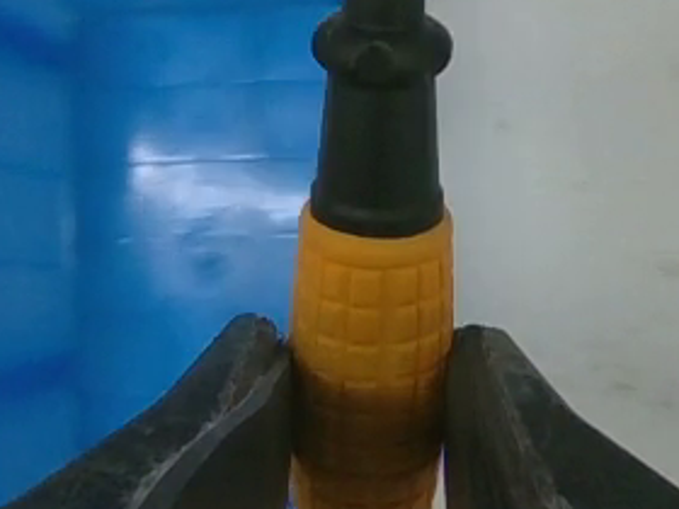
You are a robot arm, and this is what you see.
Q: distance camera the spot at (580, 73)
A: Roughly 453 mm.
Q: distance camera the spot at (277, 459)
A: Roughly 118 mm.
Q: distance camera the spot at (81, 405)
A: Roughly 466 mm.
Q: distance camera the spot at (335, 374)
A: Roughly 131 mm.
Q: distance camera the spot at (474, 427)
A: Roughly 103 mm.
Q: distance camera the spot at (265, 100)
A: Roughly 462 mm.
